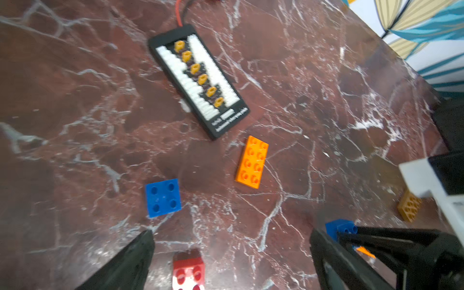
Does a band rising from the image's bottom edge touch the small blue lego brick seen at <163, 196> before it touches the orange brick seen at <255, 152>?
Yes.

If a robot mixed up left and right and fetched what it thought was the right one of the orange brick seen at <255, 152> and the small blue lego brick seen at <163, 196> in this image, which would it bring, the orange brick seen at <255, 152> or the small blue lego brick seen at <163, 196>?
The small blue lego brick.

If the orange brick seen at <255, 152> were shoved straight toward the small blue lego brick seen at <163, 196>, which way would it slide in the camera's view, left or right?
Left.

